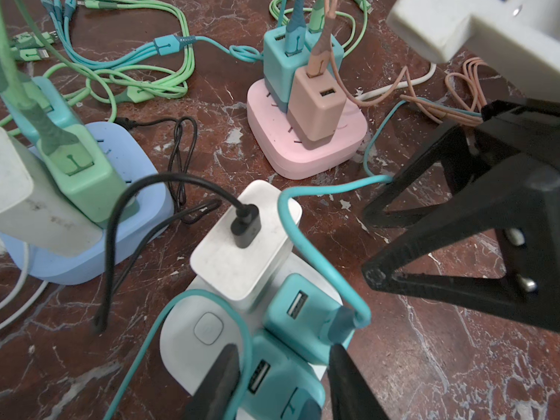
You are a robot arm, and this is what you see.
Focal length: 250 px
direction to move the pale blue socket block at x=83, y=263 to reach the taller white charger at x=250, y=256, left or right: right
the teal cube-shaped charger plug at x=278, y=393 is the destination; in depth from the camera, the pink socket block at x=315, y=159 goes closer
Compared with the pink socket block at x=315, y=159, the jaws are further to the left in the image.
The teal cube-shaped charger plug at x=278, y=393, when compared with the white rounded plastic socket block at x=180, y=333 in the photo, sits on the right.
